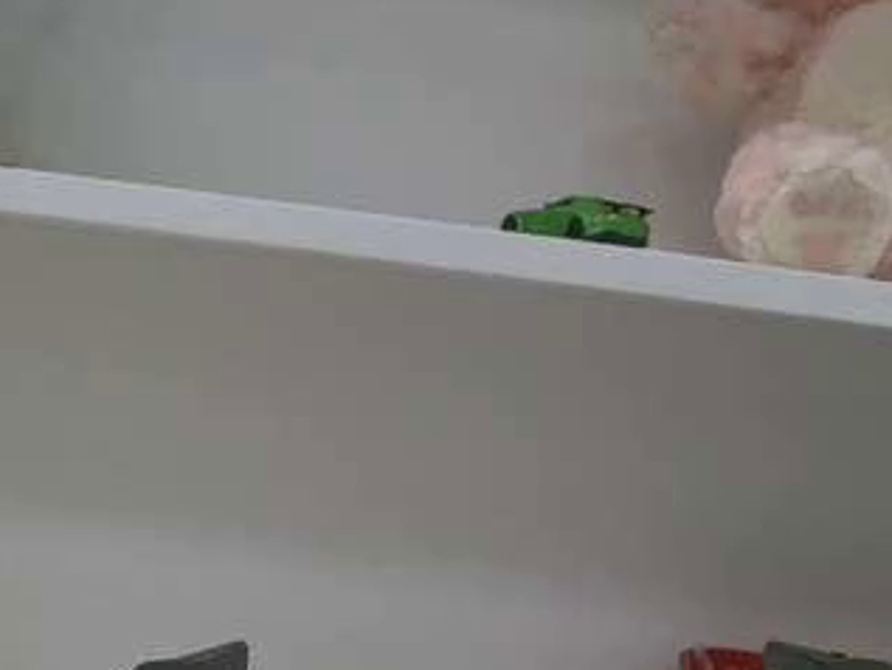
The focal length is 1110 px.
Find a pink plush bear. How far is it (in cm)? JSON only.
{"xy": [887, 105], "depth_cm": 55.8}
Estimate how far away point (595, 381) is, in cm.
70.5
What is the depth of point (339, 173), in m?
0.692
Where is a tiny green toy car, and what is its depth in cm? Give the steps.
Pixel: (575, 218)
Opposite edges: (526, 211), (649, 226)
Apparent size = √((649 − 526)² + (226 − 211)²) = 124 px
Actual size ≈ 6.0 cm
Distance = focal length × actual size ÷ apparent size = 1110 × 6.0 ÷ 124 = 53.7 cm
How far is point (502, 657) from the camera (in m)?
0.725
